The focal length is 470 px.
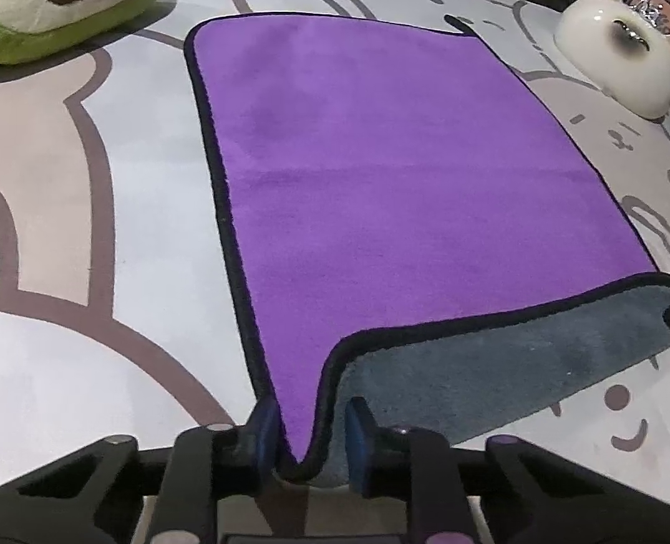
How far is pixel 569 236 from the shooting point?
0.888ft

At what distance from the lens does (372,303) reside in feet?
0.660

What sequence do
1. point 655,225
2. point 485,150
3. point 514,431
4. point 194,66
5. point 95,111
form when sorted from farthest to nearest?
1. point 655,225
2. point 485,150
3. point 194,66
4. point 95,111
5. point 514,431

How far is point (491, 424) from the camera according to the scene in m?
0.179

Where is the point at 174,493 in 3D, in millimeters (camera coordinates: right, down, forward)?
(-27, 38, 71)

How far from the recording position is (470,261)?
0.232m

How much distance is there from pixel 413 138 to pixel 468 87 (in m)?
0.104

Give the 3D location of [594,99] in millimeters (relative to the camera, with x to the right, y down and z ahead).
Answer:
(286, -193, 430)

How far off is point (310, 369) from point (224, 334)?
3.8 cm

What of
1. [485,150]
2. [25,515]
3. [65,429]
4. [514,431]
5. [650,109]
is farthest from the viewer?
[650,109]

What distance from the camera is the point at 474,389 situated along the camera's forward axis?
177 millimetres

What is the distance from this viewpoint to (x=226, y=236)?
0.663 feet

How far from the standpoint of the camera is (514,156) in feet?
0.987

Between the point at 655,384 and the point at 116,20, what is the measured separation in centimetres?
43.0

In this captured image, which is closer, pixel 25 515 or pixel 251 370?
pixel 25 515

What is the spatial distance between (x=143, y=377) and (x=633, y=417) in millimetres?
247

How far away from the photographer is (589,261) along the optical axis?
263 millimetres

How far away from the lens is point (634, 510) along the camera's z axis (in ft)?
0.193

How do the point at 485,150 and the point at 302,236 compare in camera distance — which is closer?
the point at 302,236

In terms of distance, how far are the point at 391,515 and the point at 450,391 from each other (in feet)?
0.173

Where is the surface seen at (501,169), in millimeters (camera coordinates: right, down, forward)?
(109, -68, 287)

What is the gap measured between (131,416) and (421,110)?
10.03 inches

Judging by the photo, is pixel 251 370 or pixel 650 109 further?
pixel 650 109
